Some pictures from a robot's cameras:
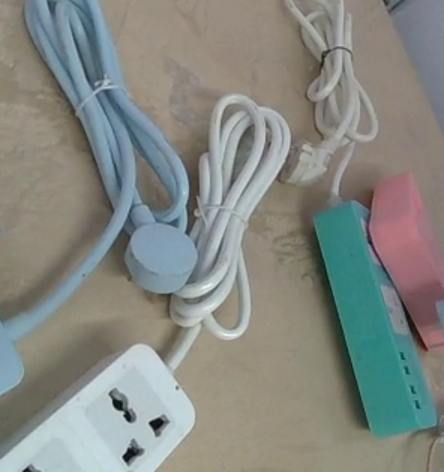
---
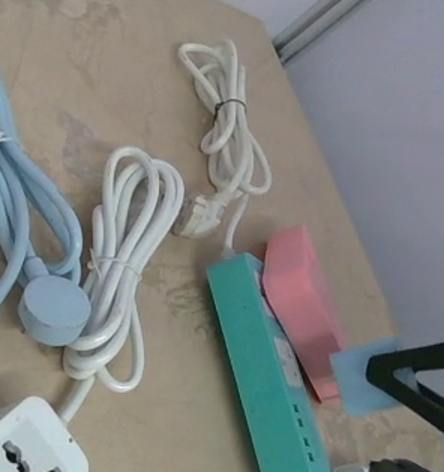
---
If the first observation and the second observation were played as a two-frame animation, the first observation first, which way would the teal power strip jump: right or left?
left
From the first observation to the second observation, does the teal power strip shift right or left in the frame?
left
